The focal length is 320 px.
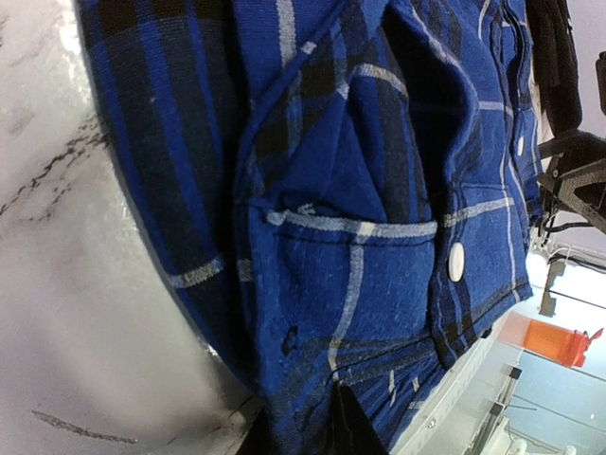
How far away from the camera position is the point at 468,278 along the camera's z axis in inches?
3.91

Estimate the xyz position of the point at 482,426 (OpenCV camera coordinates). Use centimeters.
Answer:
(38.0, 42.0, 54.2)

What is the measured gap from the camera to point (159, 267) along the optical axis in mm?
61

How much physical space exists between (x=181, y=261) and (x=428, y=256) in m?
0.064

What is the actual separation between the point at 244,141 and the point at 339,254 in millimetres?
32

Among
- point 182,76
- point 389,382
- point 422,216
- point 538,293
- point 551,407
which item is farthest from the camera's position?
point 551,407

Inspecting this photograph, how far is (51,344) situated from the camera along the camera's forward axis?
4.7 cm

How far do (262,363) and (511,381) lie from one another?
0.785 metres

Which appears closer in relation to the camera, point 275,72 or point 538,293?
point 275,72

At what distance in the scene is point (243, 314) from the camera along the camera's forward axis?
0.226ft

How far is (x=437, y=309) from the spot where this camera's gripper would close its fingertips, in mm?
50

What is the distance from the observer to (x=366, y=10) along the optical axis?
0.205 feet

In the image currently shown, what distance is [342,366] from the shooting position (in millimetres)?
86

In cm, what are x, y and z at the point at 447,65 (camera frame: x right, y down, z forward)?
(3.9, -4.7, 7.5)

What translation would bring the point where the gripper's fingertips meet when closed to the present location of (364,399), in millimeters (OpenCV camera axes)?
(18, 3, 4)

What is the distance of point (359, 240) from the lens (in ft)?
0.237

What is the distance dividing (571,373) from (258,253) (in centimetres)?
369.8

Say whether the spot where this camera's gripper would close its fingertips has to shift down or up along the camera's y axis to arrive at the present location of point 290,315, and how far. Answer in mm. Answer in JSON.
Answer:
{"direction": "up", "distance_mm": 34}

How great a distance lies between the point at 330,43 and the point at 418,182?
0.041 m

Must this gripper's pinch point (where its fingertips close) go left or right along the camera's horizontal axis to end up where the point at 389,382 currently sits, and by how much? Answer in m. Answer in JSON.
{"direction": "right", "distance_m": 0.028}

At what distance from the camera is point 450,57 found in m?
0.076

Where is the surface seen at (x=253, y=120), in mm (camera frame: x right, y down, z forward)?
(-11, -22, 60)

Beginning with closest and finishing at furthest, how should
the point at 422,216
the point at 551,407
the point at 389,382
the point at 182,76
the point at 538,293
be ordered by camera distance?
the point at 182,76 → the point at 422,216 → the point at 389,382 → the point at 538,293 → the point at 551,407

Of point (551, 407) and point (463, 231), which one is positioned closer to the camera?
point (463, 231)

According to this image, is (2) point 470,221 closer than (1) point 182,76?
No

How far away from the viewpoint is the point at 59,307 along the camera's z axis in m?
0.048

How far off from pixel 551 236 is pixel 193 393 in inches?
29.44
